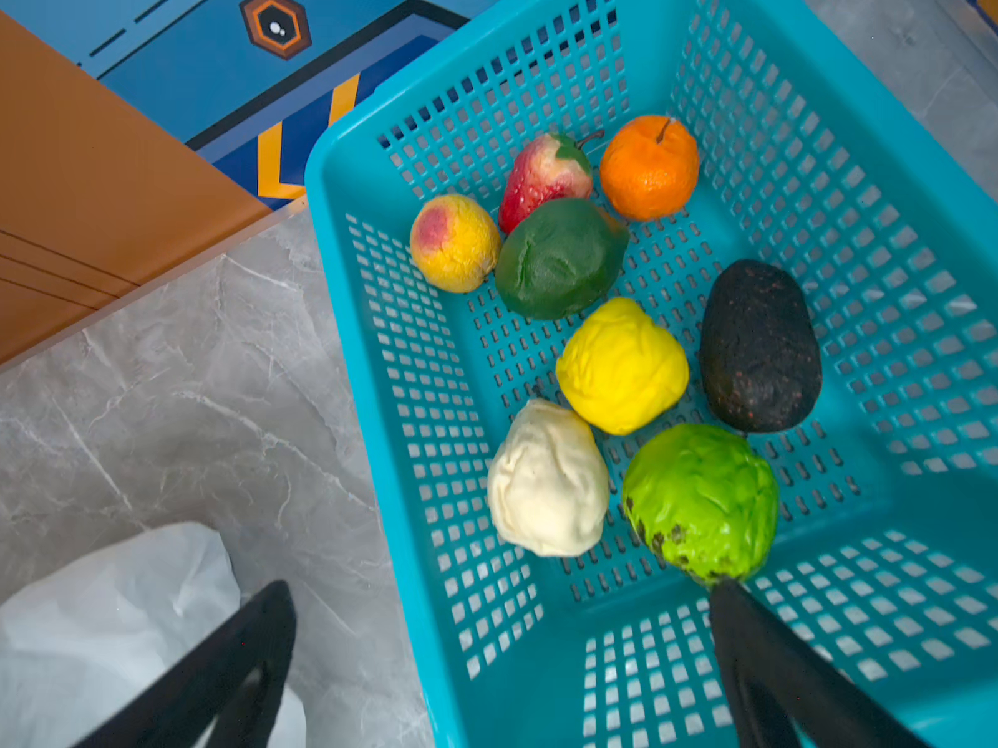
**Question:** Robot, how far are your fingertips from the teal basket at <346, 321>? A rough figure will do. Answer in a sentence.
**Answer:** The teal basket at <346, 321> is 0.18 metres away.

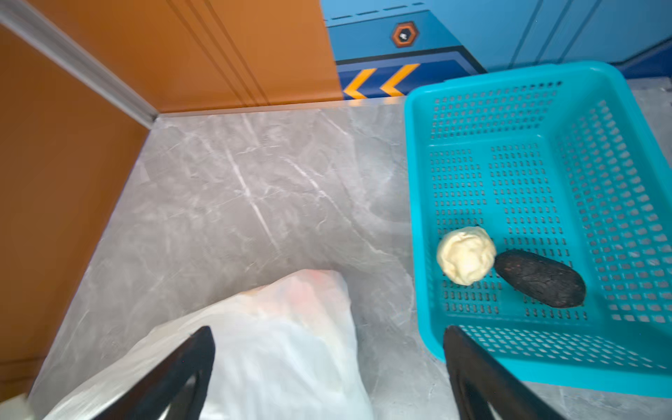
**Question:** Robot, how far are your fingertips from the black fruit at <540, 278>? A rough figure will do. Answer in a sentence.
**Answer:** The black fruit at <540, 278> is 0.33 metres away.

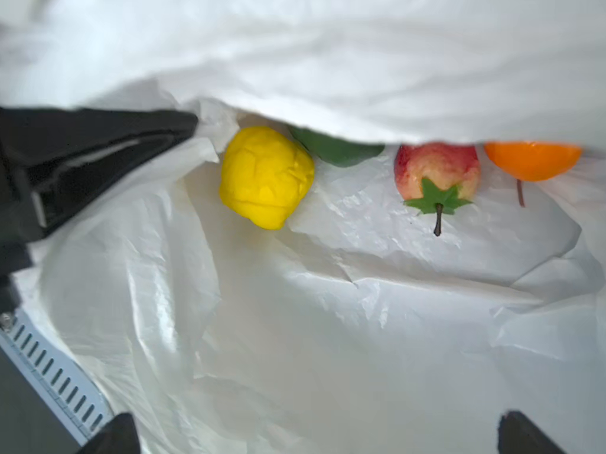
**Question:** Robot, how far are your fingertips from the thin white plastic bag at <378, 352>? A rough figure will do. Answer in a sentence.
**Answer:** The thin white plastic bag at <378, 352> is 0.22 metres away.

